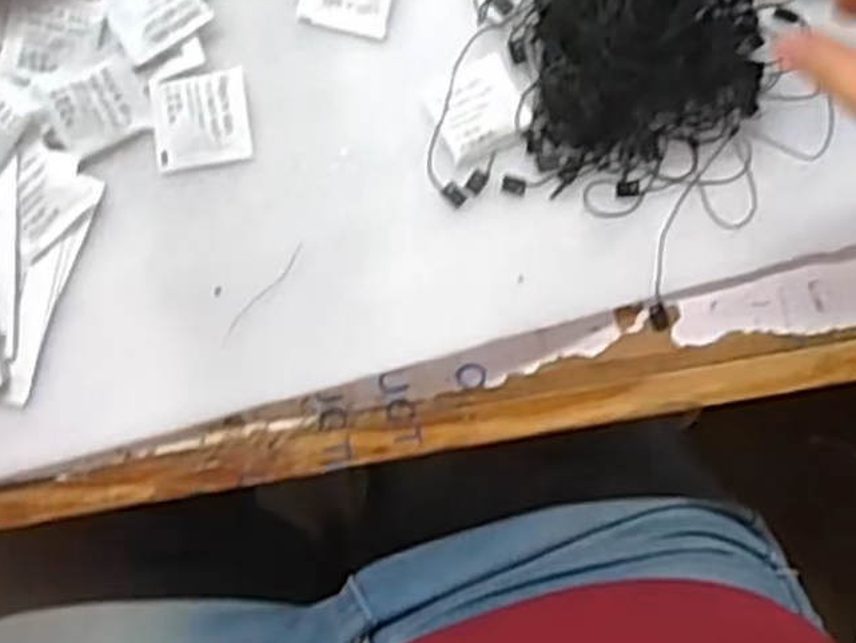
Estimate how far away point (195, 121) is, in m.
0.42
